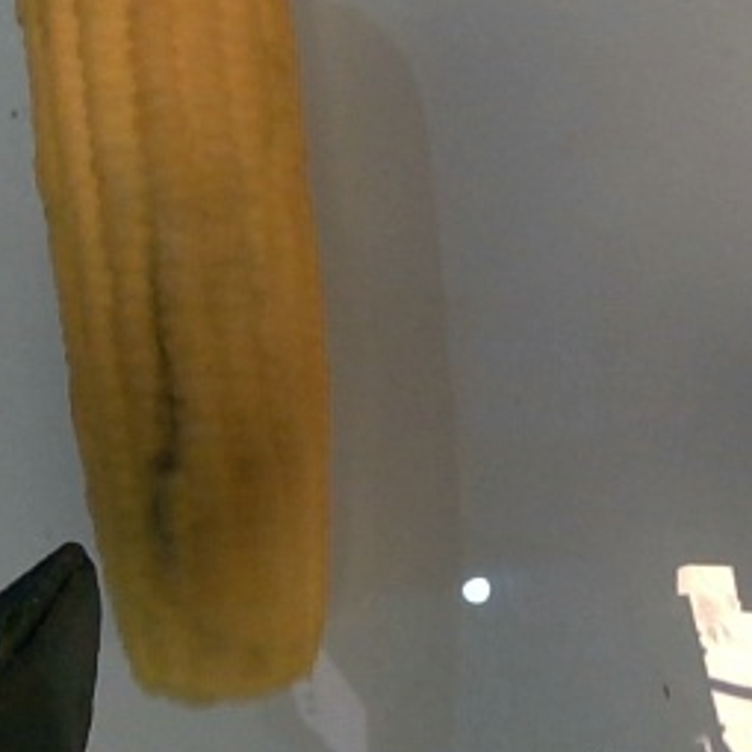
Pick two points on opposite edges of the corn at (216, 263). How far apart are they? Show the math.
Physical size ≈ 4.3 cm
Opposite edges: (57, 281), (312, 253)
Apparent size = √((312 − 57)² + (281 − 253)²) = 257 px
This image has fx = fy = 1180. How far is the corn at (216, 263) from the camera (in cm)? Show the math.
Distance from the camera = focal length × physical size ÷ apparent size = 1180 × 4.3 ÷ 257 = 19.7 cm
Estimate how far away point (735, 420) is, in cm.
24.3
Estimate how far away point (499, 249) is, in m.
0.246
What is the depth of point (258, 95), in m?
0.203
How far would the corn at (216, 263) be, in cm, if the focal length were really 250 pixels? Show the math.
Distance from the camera = focal length × physical size ÷ apparent size = 250 × 4.3 ÷ 257 = 4.2 cm
